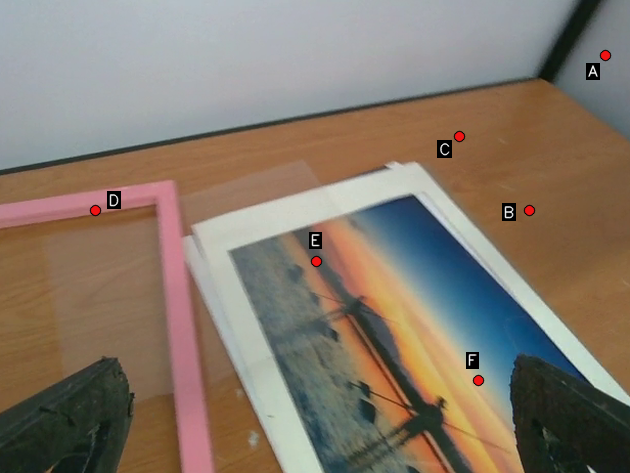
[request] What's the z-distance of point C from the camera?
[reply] about 23.5 in
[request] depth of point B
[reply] about 20.1 in
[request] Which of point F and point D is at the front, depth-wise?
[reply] point F
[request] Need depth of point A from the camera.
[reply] about 26.6 in
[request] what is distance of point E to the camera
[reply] about 16.8 in
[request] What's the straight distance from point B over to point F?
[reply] about 10.1 in
